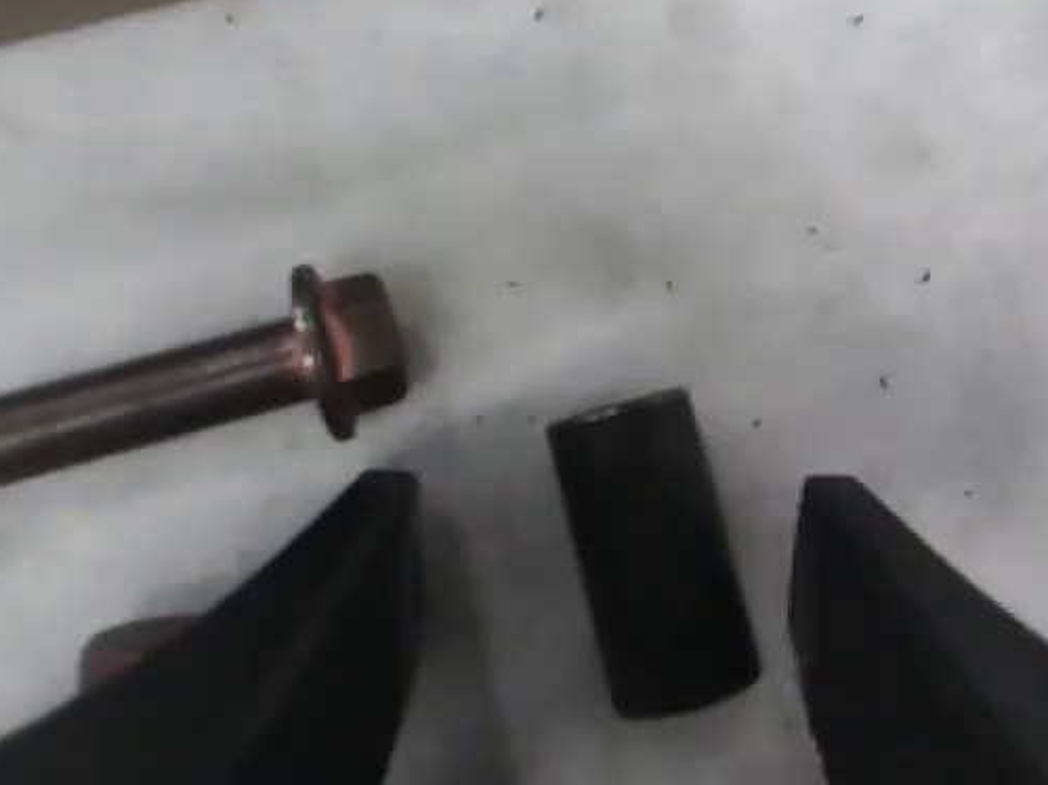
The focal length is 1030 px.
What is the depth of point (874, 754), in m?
0.09
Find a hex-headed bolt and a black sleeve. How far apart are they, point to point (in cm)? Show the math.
Hex-headed bolt: at (156, 389), depth ≈ 11.8 cm
Black sleeve: at (656, 550), depth ≈ 12.5 cm
Difference in the image plane ≈ 6.1 cm
Depth difference = 12.5 − 11.8 = 0.7 cm
Total distance = √(difference in the image plane² + depth difference²) = √(6.1² + 0.7²) = 6.1 cm
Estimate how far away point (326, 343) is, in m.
0.12
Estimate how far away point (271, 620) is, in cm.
8.3
